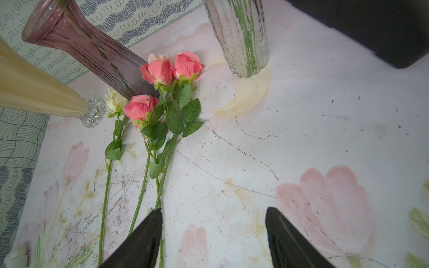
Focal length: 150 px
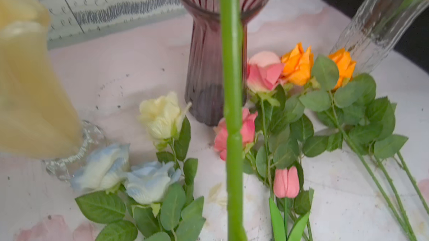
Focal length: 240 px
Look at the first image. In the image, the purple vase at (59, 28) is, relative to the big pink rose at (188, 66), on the left.
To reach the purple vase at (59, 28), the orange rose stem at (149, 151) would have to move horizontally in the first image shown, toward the left.
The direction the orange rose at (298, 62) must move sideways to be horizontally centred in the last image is left.
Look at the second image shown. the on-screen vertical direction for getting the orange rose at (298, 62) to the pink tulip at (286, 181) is down
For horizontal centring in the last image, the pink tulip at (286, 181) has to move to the left.
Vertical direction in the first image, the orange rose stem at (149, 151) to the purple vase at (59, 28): up.
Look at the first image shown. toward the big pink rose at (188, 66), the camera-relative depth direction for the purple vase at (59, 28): farther
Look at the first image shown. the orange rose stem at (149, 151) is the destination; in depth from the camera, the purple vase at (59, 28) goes farther
